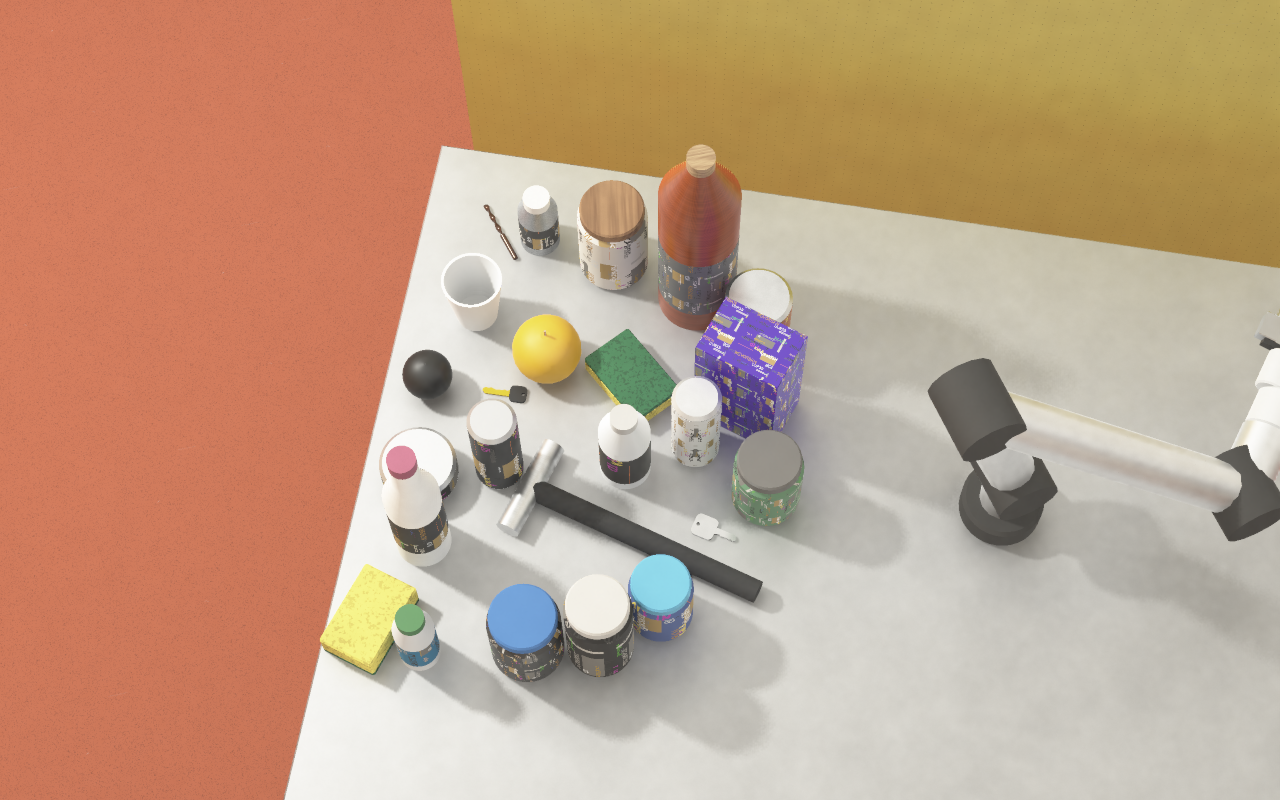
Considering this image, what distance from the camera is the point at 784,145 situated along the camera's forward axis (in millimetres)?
2722

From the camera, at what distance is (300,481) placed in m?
3.151

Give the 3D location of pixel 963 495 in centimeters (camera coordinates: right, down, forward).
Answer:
(34.9, 10.3, 235.9)

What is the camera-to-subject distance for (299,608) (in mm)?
3072

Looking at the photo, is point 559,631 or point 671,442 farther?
point 671,442

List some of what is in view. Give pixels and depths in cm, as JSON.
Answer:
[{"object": "bottle", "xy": [697, 238], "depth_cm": 227.8}, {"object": "sponge", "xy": [631, 375], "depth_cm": 242.7}]

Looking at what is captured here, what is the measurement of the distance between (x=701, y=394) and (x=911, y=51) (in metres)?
0.498

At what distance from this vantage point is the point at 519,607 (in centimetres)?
223.2

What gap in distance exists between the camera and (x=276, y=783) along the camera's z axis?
2971mm

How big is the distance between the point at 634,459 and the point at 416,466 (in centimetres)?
26.5

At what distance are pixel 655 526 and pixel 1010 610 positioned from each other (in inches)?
15.43

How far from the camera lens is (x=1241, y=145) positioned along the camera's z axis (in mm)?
2546

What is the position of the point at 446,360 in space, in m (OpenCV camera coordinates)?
(-0.214, -0.044, 2.421)

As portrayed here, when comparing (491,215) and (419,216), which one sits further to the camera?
(419,216)

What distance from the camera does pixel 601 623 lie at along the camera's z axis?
2191mm

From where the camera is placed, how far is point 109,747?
299.3cm

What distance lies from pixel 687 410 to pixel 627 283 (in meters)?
0.250

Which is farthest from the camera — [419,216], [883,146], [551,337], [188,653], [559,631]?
[419,216]
